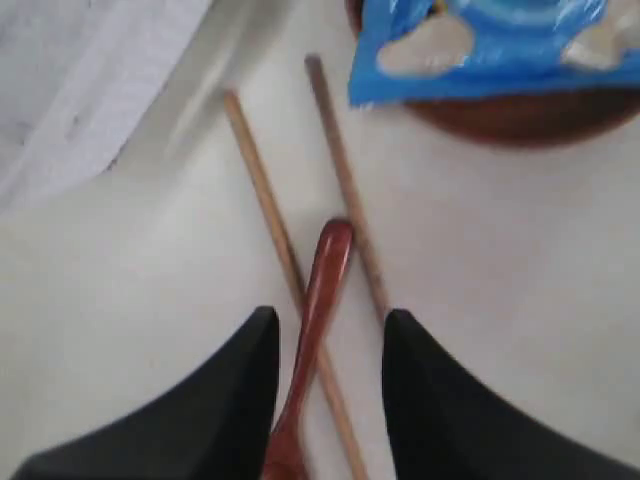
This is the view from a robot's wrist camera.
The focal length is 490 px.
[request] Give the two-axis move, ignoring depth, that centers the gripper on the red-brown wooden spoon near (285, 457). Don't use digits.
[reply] left two centimetres, down thirteen centimetres
